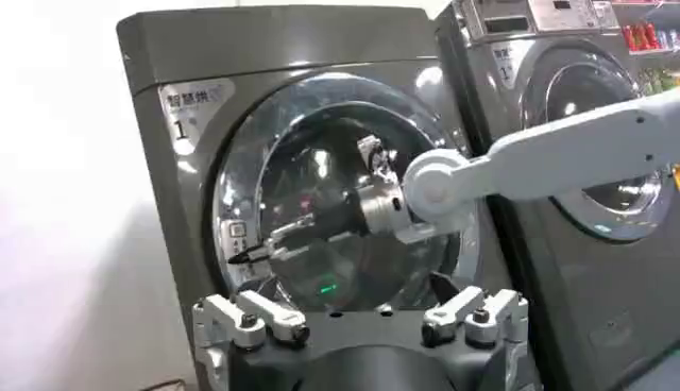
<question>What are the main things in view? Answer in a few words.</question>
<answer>Two laundry machines, a robot arm, gripper parts, shelves</answer>
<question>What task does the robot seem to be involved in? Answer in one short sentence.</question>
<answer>A robot arm seems to be reaching for the round door of a laundry machine.</answer>
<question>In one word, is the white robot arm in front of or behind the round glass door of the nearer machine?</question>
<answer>Front</answer>
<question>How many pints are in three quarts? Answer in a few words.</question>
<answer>Six pints</answer>
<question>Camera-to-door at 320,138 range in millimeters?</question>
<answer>702 mm</answer>
